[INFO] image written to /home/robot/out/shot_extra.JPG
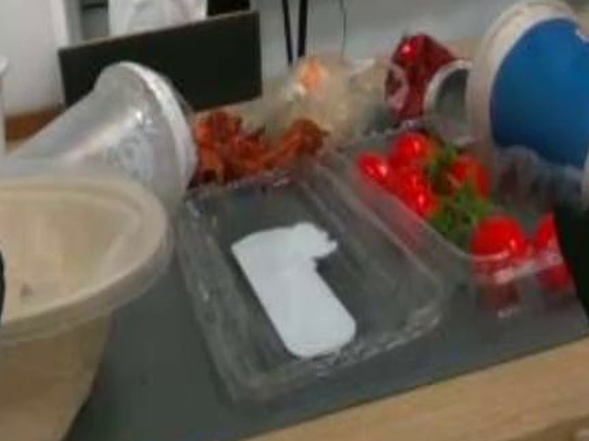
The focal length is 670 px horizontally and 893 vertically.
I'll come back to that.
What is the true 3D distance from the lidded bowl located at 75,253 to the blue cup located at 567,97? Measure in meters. 0.280 m
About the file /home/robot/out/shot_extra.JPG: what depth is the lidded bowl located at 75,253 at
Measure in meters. 0.296 m
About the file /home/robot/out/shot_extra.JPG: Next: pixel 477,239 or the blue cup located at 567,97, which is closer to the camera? Pixel 477,239
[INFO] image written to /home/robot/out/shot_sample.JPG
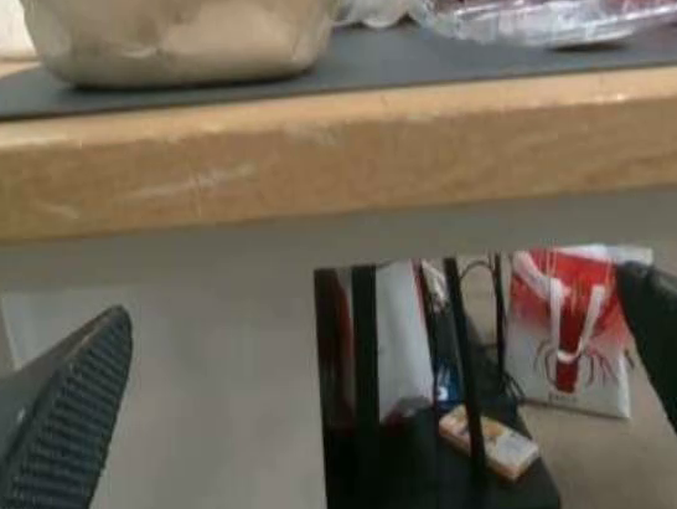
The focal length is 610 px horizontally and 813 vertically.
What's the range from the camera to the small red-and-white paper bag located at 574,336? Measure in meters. 1.351 m
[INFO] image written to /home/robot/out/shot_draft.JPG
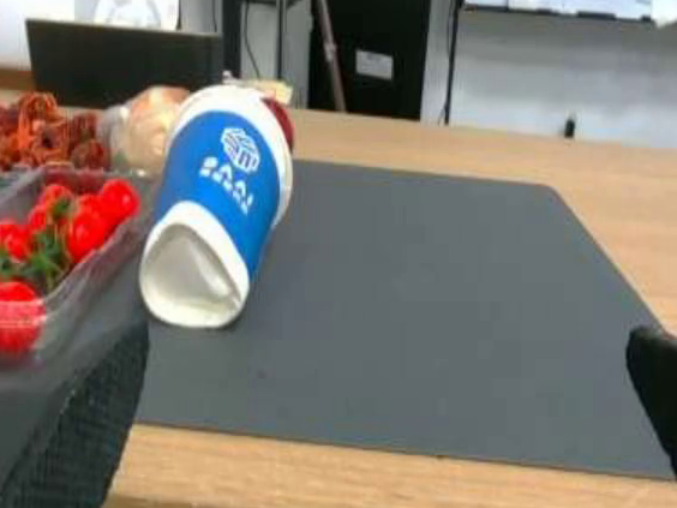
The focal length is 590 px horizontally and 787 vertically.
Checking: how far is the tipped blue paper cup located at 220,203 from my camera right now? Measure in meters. 0.325 m
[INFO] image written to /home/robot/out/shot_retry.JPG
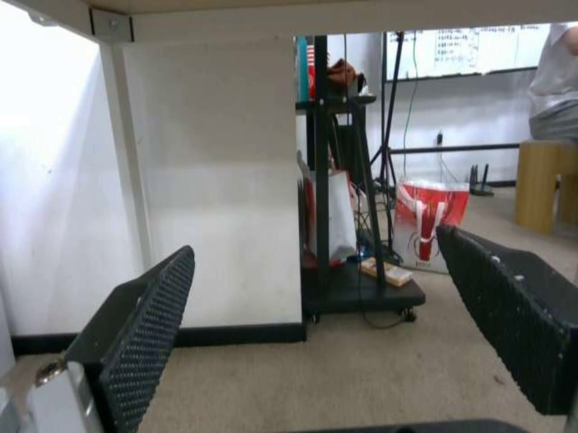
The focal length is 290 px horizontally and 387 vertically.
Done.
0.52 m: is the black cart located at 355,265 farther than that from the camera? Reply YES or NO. YES
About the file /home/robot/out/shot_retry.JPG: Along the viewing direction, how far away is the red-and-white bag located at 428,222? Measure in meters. 1.264 m
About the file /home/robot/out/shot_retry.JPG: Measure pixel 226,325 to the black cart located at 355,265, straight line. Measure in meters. 0.556 m
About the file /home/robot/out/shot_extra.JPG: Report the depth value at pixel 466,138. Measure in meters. 0.474 m
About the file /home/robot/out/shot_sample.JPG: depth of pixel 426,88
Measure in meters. 0.185 m
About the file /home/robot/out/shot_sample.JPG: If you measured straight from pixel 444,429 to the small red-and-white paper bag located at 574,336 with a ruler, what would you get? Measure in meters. 0.354 m
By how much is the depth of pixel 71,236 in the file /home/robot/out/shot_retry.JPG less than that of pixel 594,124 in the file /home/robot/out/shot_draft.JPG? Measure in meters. 1.976 m
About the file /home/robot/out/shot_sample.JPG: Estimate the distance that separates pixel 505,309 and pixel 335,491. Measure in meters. 0.614 m
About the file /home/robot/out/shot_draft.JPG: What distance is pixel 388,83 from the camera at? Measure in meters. 2.763 m
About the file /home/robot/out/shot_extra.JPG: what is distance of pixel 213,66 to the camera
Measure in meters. 0.736 m
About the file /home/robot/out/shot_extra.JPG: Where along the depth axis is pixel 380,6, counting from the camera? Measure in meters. 3.058 m
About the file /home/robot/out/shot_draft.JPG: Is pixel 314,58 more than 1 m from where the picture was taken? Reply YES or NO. YES
